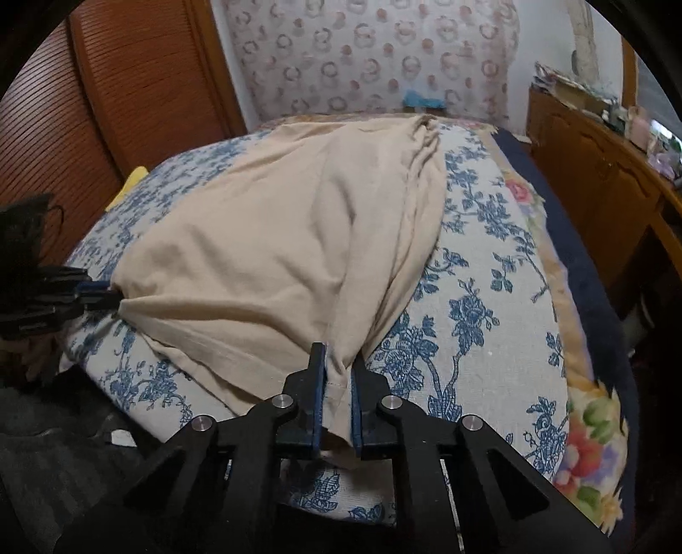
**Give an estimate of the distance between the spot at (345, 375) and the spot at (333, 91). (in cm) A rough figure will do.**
227

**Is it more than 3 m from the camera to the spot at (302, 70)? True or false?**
False

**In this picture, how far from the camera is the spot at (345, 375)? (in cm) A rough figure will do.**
10

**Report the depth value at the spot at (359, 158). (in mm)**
204

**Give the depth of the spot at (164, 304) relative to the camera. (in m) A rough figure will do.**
0.15

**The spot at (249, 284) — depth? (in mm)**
147

